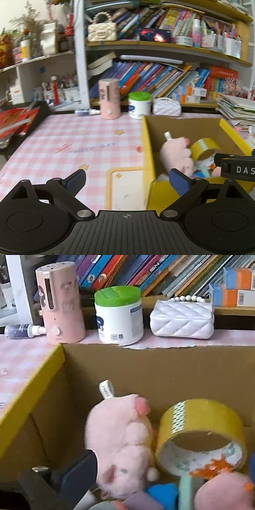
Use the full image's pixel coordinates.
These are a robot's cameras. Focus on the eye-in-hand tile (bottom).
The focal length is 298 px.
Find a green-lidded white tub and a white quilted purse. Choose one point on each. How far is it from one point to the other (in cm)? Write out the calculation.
Green-lidded white tub: at (119, 315), depth ≈ 54.7 cm
White quilted purse: at (183, 318), depth ≈ 57.6 cm
Gap across the image ≈ 12.1 cm
Depth gap = 57.6 − 54.7 = 2.9 cm
Straight-line distance = √(gap across the image² + depth gap²) = √(12.1² + 2.9²) = 12.4 cm
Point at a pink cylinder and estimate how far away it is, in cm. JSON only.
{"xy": [60, 302], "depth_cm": 54.9}
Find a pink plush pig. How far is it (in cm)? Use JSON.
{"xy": [121, 438], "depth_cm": 28.9}
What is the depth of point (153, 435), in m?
0.317
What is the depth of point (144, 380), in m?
0.358
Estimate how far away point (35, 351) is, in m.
0.590
